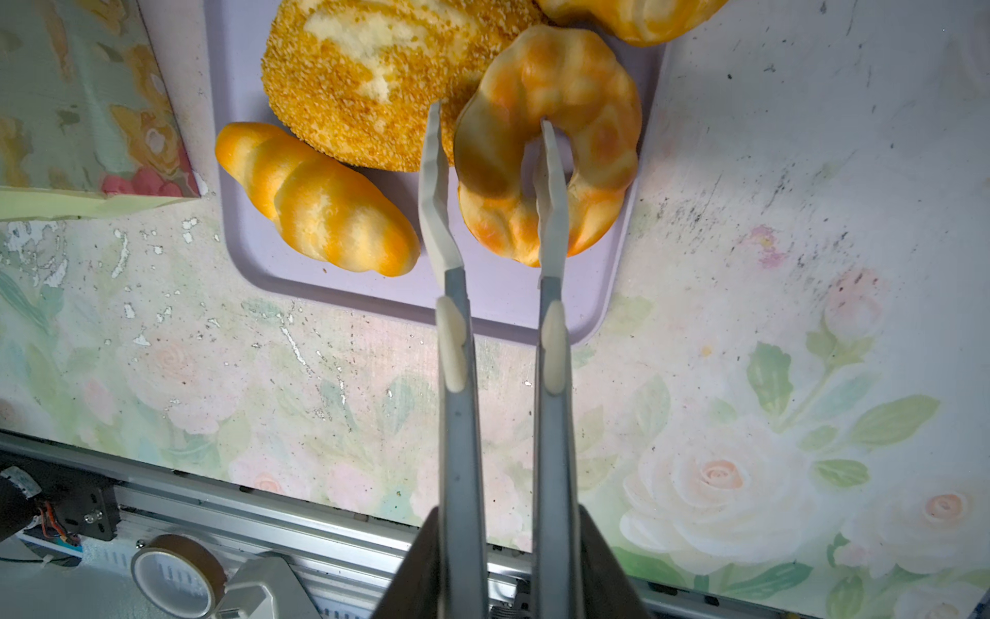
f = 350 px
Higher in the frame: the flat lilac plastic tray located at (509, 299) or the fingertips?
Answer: the flat lilac plastic tray located at (509, 299)
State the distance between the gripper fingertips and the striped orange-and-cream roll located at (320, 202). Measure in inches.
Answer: 7.2 in
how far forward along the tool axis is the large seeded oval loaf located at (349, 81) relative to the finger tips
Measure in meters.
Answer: 0.137 m
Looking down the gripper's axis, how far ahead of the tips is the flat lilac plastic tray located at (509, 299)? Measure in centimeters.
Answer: 16.1 cm
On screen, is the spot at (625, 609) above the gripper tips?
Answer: no
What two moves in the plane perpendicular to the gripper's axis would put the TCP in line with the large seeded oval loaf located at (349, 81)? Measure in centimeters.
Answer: 7.1 cm left, 11.0 cm up
